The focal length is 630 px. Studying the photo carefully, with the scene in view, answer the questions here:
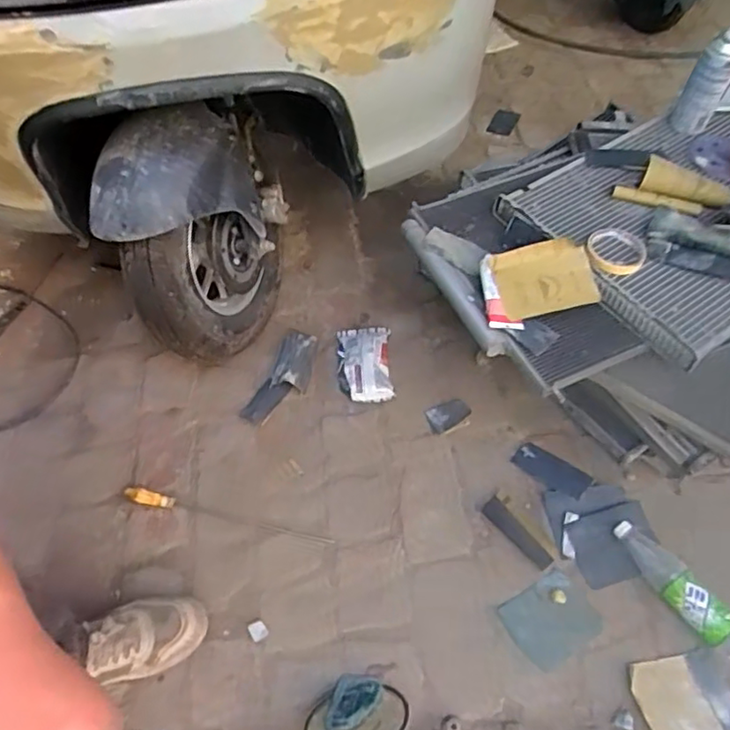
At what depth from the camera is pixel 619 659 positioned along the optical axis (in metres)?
0.929

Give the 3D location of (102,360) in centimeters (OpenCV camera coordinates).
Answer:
(-54.0, -1.0, 130.5)

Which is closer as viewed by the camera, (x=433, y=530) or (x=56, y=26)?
(x=56, y=26)

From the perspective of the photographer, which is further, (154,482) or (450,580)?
(154,482)

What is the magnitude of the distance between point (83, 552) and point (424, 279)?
825 millimetres

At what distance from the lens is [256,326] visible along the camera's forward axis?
1.279 meters

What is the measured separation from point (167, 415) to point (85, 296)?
15.41 inches

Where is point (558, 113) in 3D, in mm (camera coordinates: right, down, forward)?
(476, -619, 1560)

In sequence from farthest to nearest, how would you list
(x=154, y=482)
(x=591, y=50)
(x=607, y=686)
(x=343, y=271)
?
(x=591, y=50) > (x=343, y=271) > (x=154, y=482) > (x=607, y=686)

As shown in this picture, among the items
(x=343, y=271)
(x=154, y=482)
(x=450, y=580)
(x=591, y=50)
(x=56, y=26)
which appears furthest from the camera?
(x=591, y=50)

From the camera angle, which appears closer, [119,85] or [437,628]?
[119,85]

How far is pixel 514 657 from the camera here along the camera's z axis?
94.2 centimetres

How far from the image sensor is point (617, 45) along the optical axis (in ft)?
5.902

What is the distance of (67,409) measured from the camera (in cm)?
125.5

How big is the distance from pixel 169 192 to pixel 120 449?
20.27 inches

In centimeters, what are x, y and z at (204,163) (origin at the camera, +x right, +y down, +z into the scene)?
(-25.2, -31.6, 99.5)

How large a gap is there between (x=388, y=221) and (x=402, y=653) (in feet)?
3.018

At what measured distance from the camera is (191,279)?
3.540 feet

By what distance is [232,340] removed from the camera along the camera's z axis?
3.917ft

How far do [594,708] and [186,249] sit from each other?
918 millimetres

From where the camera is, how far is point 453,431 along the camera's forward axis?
116.1cm

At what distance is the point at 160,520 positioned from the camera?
3.597ft

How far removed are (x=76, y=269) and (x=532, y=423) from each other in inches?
42.69
